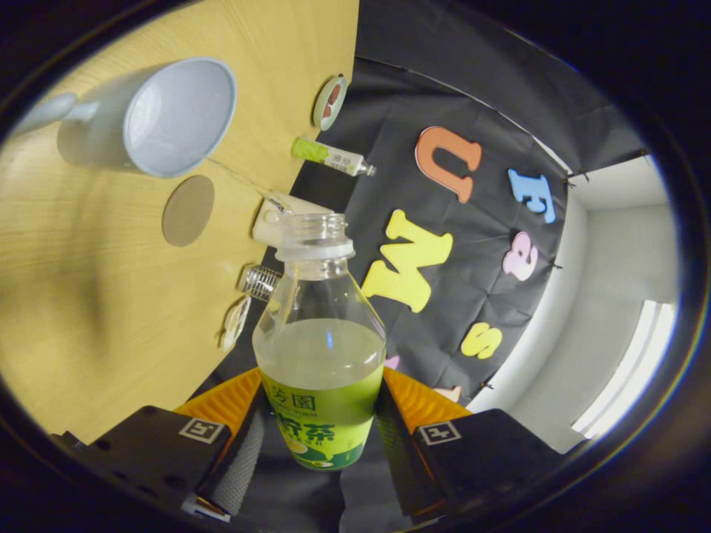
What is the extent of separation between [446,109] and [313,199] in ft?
2.42

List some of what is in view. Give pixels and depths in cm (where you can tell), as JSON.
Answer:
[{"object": "coaster", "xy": [188, 211], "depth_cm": 28.5}, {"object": "table", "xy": [68, 296]}, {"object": "cup", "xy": [172, 119]}, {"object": "green-and-white tube", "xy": [332, 156], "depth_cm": 50.4}, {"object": "bottle", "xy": [321, 348], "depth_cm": 9.0}, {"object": "round tin", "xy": [329, 101], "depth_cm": 51.7}]

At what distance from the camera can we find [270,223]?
0.49m

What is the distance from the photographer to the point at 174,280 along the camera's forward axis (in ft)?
1.04

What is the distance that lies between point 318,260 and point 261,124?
0.44m

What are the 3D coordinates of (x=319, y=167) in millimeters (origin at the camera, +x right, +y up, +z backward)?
(-111, 381, -730)

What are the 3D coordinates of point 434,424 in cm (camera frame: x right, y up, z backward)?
(3.3, -6.9, -6.9)

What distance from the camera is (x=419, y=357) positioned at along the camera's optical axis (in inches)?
38.53

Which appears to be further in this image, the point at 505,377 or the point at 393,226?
the point at 505,377

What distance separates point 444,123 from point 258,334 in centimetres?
105.2

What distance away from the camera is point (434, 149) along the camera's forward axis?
0.78 m

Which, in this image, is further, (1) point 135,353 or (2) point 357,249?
(2) point 357,249

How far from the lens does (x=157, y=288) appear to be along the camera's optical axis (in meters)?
0.27

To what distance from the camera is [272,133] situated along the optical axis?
1.406ft

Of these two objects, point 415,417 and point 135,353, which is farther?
point 135,353

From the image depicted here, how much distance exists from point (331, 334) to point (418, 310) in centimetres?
89.3

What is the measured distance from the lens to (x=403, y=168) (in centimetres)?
78.0

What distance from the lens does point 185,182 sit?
24.3 centimetres
